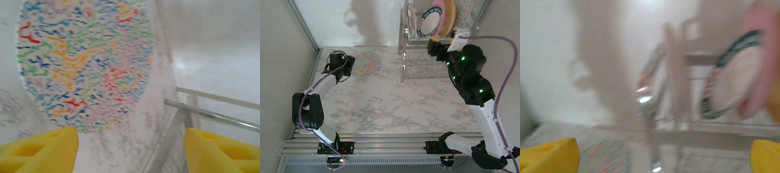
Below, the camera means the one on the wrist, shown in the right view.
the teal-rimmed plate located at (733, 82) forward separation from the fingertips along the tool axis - 26.3 centimeters
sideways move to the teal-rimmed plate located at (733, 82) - 12.2 centimeters right
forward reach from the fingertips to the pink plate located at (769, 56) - 17.3 centimeters
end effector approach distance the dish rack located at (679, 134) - 16.3 centimeters
